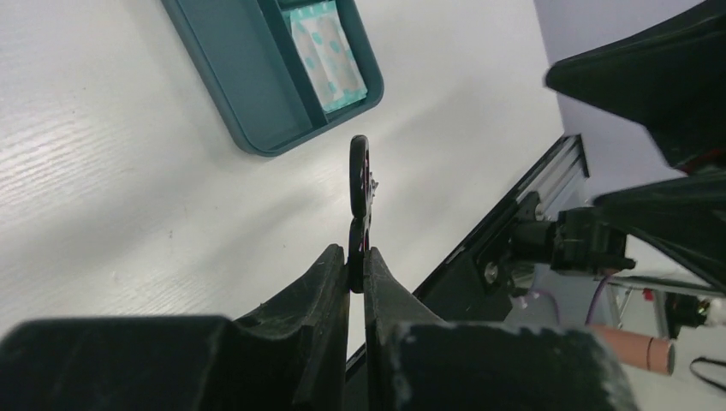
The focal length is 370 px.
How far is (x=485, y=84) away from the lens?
51.7 cm

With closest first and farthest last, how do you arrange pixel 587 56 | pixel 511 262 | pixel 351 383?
pixel 351 383 → pixel 587 56 → pixel 511 262

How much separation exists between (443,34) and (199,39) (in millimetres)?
299

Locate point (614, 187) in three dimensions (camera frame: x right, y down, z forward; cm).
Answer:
(47.7, -4.4, 71.3)

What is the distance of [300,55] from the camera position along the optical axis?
12.41 inches

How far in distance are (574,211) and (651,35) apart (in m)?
0.321

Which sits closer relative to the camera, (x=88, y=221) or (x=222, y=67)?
(x=88, y=221)

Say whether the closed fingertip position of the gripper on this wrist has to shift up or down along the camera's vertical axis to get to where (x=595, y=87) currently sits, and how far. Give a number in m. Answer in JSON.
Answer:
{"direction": "up", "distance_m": 0.084}

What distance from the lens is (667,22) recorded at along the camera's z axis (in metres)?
0.187

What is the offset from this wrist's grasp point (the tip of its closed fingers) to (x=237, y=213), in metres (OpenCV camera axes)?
(-0.099, -0.014, 0.145)

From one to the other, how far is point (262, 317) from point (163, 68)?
25.2cm

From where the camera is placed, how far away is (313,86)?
314 mm

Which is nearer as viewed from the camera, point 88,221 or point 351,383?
point 351,383

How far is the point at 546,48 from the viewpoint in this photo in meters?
0.660

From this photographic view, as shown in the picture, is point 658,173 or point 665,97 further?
point 658,173

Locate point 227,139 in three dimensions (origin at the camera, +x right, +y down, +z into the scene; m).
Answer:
(-0.110, -0.055, 0.289)

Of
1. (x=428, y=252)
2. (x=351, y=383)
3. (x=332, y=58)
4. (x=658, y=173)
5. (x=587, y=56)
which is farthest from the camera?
(x=658, y=173)

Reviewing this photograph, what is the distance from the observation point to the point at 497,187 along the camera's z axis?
537mm

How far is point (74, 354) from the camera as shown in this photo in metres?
0.032

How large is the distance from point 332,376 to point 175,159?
23.9cm

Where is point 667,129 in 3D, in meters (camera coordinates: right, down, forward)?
(0.171, -0.046, 0.210)

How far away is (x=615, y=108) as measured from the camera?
213 millimetres

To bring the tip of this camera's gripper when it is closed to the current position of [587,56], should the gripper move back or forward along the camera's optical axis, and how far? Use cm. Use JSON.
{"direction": "forward", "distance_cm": 4.4}

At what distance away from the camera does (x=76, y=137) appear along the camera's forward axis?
0.752ft

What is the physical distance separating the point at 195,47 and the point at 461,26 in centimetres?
34.9

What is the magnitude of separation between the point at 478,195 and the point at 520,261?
125mm

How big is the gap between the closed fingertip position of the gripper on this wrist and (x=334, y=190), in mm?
209
